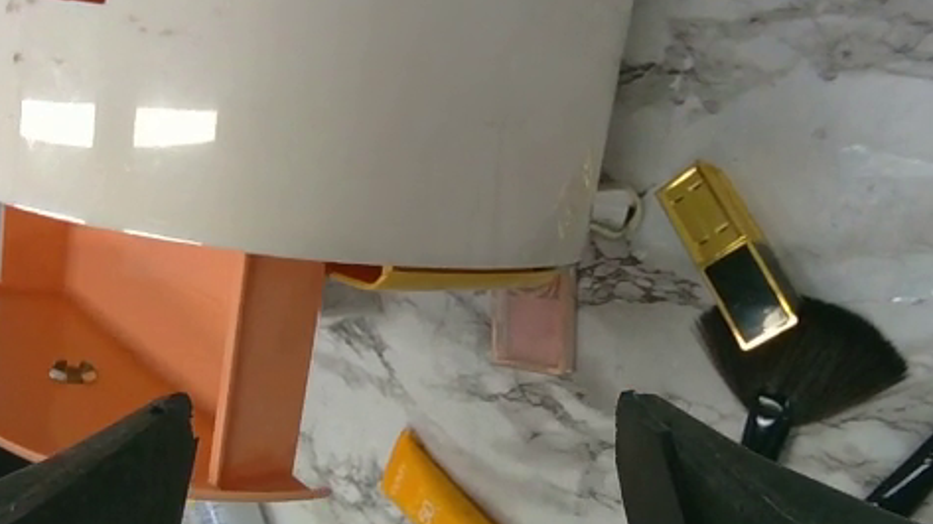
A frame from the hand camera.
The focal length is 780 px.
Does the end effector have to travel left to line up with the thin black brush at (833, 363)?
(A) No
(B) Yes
A
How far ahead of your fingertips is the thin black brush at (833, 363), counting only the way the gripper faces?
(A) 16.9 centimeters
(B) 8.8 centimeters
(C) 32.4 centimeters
B
